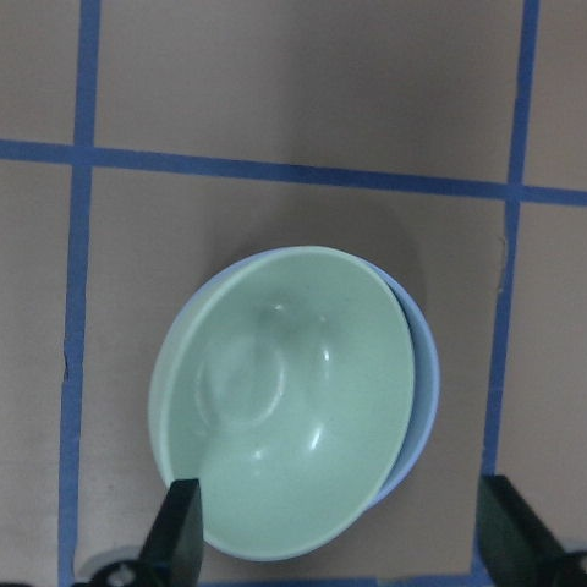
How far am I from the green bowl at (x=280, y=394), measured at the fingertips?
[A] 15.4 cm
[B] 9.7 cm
A
